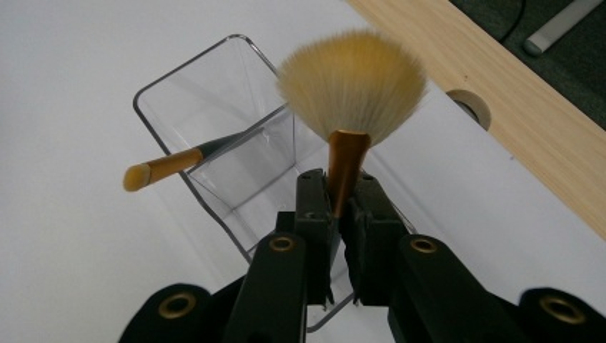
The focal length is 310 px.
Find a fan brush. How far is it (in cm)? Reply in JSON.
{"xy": [352, 77], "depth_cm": 7.5}
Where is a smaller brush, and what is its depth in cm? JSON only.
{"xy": [146, 173], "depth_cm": 10.1}
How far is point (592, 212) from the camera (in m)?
0.263
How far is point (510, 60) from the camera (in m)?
0.300
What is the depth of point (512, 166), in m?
0.244
